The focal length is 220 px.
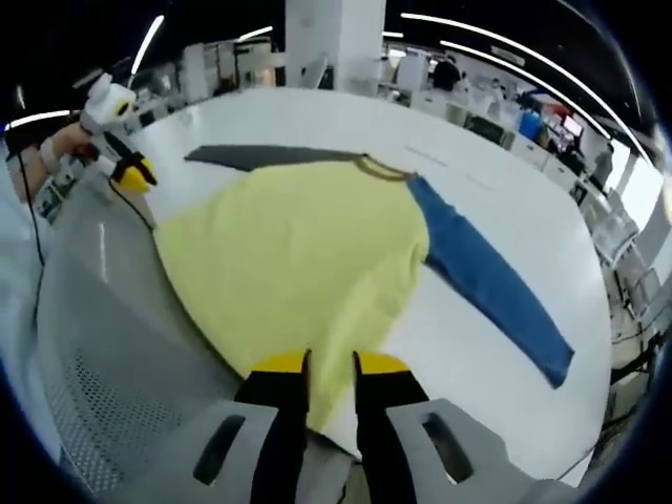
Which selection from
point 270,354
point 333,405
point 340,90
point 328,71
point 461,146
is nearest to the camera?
point 333,405

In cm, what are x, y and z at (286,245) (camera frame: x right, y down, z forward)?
(-5.9, -1.0, 28.2)

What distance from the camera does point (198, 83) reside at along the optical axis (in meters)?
3.755

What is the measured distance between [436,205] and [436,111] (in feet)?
7.259

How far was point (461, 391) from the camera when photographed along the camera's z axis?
164mm

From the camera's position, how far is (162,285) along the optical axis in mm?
230

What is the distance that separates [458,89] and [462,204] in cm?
536.9

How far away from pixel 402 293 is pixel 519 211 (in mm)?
416

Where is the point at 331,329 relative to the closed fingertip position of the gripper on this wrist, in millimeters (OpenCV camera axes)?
(-12, 18, 77)

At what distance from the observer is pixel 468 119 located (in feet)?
7.558

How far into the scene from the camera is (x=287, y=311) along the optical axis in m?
0.222

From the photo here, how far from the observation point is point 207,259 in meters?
0.260

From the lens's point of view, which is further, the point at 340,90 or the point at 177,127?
the point at 340,90

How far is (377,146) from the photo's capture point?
0.516 m

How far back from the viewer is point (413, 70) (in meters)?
1.671

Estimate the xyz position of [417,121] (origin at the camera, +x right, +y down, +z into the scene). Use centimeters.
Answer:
(35.3, -54.6, 75.8)

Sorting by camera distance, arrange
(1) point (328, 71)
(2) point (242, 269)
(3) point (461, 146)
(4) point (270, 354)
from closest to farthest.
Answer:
1. (4) point (270, 354)
2. (2) point (242, 269)
3. (3) point (461, 146)
4. (1) point (328, 71)

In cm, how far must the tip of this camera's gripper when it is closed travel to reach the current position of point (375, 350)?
8.2

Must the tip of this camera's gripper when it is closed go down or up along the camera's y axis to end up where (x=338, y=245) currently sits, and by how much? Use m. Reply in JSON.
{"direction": "up", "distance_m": 0.065}

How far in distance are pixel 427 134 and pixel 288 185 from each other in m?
0.563

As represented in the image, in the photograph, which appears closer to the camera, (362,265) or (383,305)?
(383,305)

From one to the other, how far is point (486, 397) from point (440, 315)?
0.114 metres

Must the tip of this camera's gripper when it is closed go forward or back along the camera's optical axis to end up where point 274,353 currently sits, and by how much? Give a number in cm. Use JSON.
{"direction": "forward", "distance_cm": 6.3}

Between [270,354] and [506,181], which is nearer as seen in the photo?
[270,354]

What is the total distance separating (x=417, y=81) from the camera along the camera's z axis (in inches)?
68.62

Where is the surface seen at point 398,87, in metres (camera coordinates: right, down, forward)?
(0.743, -1.854, 1.912)
